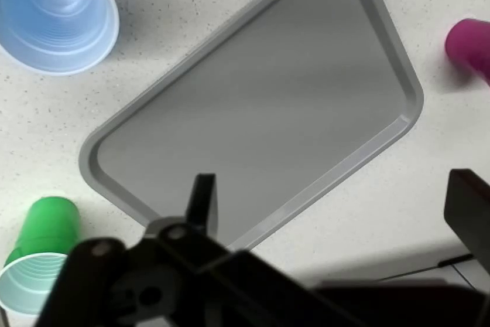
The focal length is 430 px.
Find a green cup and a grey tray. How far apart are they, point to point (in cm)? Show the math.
Green cup: at (48, 237), depth ≈ 45.2 cm
Grey tray: at (290, 99), depth ≈ 55.7 cm
Offset across the image ≈ 30.8 cm
Depth offset = 55.7 - 45.2 = 10.5 cm
Straight-line distance = √(offset across the image² + depth offset²) = √(30.8² + 10.5²) = 32.5 cm
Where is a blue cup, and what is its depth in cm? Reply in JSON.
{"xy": [51, 8], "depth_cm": 41.8}
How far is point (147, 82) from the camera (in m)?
0.491
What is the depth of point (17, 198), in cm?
51.3
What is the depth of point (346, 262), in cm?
77.6
